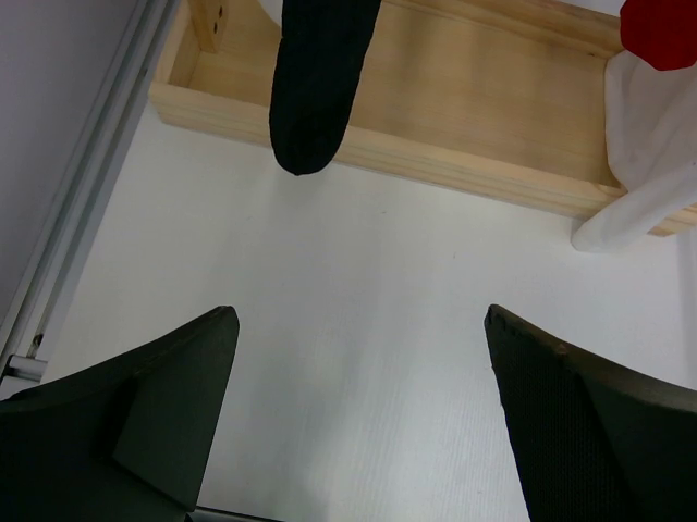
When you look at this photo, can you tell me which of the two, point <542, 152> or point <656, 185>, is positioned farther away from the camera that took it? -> Point <542, 152> sits farther back.
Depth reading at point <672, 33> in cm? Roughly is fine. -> Close to 34 centimeters.
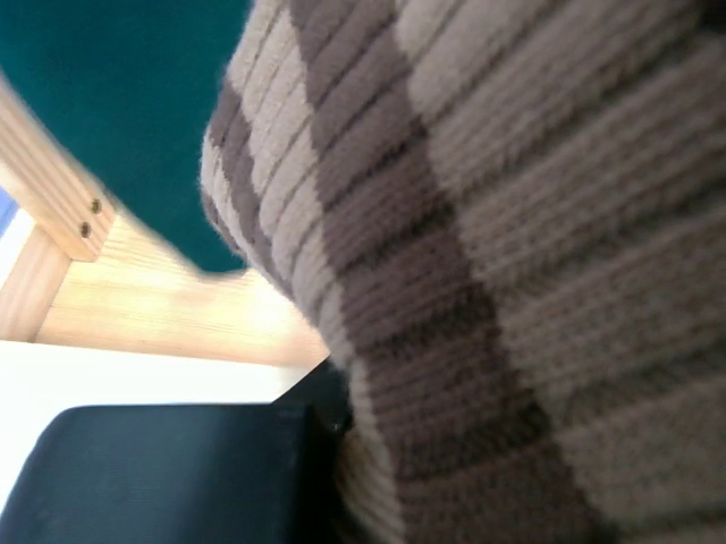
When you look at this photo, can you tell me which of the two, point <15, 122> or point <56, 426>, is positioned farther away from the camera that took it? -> Point <15, 122> sits farther back.
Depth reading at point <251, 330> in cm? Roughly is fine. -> Close to 31 centimeters.
